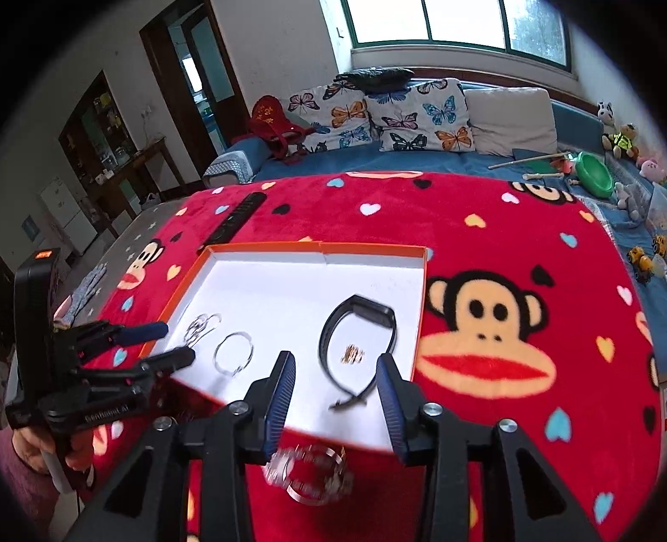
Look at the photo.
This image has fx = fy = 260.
The surface at column 374, row 305 — depth?
0.219 m

For my depth test, please say which of the surface at column 311, row 380 and the surface at column 405, row 425 is the farther object.
the surface at column 311, row 380

Distance from the surface at column 549, row 311 to the surface at column 311, row 380?
0.249 m

Camera distance of the surface at column 422, row 457?
0.060 m

The surface at column 527, row 202 or the surface at column 518, row 366, farther from camera?
the surface at column 527, row 202

